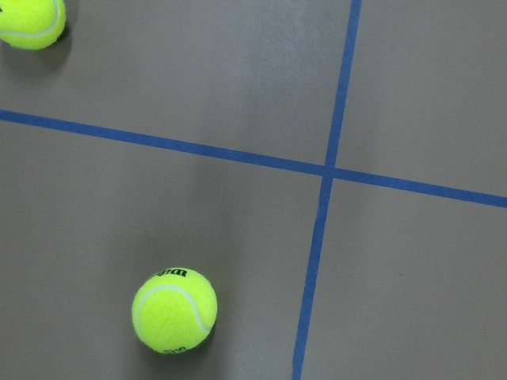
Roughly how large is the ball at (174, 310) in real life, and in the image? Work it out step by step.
Real size ≈ 6.6 cm
Endpoints: (174, 267), (174, 353)
Size in pixels = 353 − 267 = 86 px
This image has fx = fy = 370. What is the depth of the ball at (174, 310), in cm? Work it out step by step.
Depth = focal length × real size ÷ size in pixels = 370 × 6.6 ÷ 86 = 28.4 cm
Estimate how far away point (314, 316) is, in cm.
34.1
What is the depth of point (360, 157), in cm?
35.4
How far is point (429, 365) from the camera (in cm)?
33.7
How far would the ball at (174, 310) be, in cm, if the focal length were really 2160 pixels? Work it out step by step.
Depth = focal length × real size ÷ size in pixels = 2160 × 6.6 ÷ 86 = 165.8 cm
